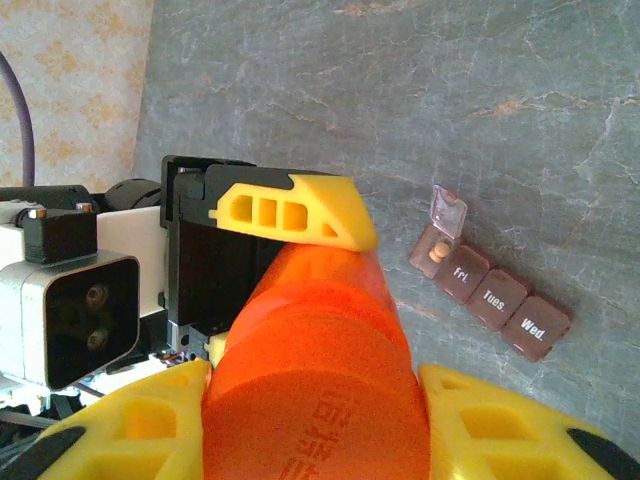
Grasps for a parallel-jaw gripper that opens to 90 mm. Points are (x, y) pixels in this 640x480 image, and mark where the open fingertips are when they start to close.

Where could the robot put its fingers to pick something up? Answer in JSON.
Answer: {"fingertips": [[463, 312], [513, 249]]}

